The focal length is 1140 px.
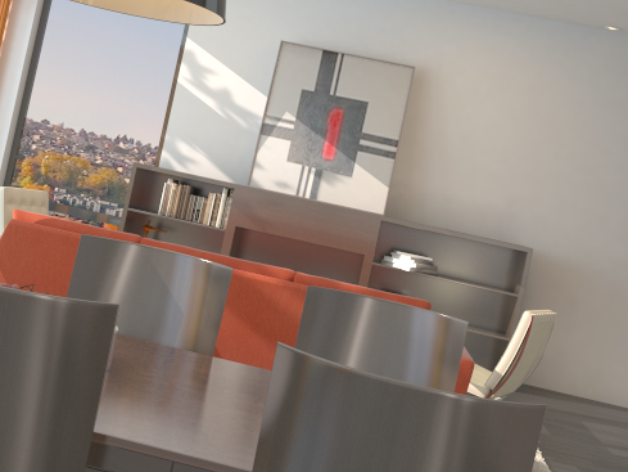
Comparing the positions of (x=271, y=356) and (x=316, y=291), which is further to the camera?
(x=271, y=356)

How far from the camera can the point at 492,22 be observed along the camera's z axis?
10.1 metres

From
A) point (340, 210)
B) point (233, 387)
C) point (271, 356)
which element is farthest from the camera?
point (340, 210)

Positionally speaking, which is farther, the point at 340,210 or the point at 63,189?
the point at 63,189

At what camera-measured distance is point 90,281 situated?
3.44 metres

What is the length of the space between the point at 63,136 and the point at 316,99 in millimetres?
2396

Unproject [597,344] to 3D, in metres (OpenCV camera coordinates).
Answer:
(2.43, 0.91, 10.13)

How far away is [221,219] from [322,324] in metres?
6.27

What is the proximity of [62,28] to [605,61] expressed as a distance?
16.1 feet

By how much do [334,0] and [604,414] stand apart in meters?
4.16

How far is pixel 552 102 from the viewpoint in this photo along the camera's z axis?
33.1ft

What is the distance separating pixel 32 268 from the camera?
5460 millimetres

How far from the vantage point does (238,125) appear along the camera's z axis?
1023 cm

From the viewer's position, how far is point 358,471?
1931 mm

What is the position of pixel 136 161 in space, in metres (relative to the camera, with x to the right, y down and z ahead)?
(-1.63, -0.68, 10.36)

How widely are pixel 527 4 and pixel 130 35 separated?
3559 millimetres

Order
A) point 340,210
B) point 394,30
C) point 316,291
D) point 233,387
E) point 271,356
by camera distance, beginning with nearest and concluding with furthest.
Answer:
1. point 233,387
2. point 316,291
3. point 271,356
4. point 340,210
5. point 394,30

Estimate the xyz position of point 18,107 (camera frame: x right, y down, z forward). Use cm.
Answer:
(-273, -118, 1032)

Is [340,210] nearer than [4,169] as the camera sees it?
Yes

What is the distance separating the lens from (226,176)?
10.2 meters

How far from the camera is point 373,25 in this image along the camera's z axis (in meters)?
10.1

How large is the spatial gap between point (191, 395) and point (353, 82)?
752 cm

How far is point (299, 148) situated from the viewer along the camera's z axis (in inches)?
390
